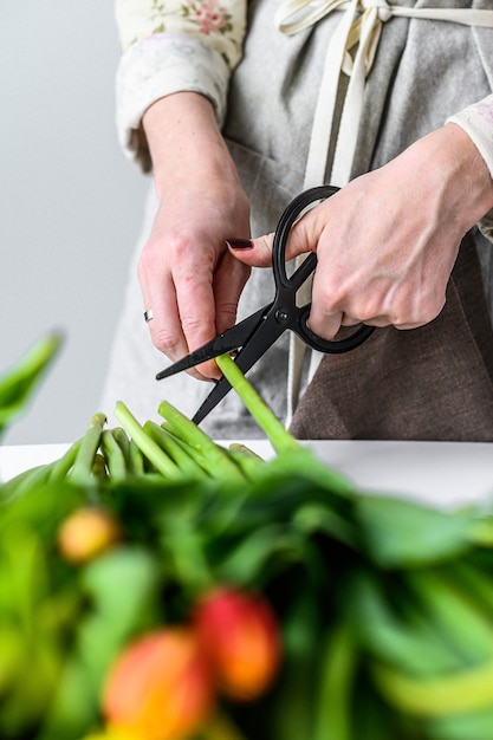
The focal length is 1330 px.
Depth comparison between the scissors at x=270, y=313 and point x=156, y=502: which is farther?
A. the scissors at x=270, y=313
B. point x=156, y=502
A
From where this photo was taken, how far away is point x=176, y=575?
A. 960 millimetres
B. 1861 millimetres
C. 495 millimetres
C
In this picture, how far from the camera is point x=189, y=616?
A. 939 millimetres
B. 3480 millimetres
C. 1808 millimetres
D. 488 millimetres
D
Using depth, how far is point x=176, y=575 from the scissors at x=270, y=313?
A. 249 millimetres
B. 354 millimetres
B
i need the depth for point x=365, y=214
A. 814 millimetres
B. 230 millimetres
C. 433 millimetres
A
